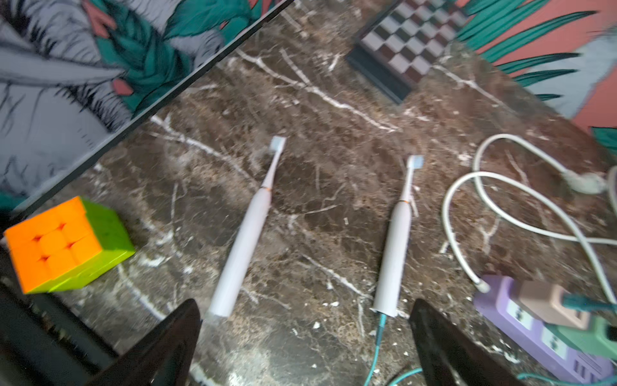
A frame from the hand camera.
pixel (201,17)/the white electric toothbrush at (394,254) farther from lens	pixel (201,17)
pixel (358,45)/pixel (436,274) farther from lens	pixel (358,45)
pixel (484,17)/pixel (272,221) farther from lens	pixel (484,17)
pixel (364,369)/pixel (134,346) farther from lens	pixel (364,369)
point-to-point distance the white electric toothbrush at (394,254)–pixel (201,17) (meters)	0.411
